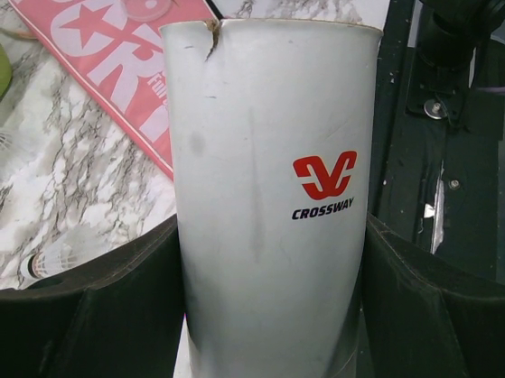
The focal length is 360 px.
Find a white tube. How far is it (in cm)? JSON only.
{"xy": [272, 95], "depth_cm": 8.2}
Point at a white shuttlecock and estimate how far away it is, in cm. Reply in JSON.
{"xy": [77, 246], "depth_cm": 36.6}
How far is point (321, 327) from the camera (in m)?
0.104
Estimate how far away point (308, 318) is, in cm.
10.1
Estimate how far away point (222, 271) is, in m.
0.096
